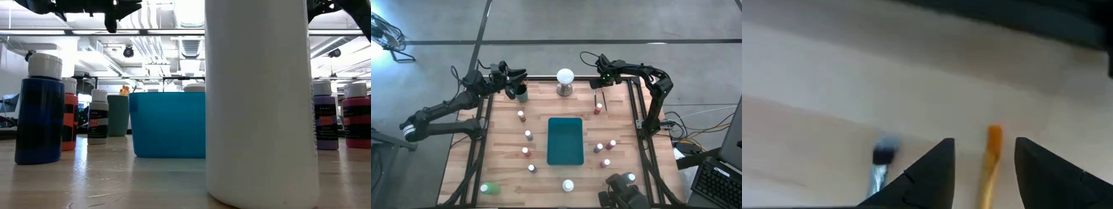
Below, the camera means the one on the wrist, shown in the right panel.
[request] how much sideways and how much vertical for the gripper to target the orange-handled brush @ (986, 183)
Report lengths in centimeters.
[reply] Left 0.1 centimetres / down 1.9 centimetres.
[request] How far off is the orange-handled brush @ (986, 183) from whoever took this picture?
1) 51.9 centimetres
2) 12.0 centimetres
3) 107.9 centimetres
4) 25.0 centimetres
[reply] 2
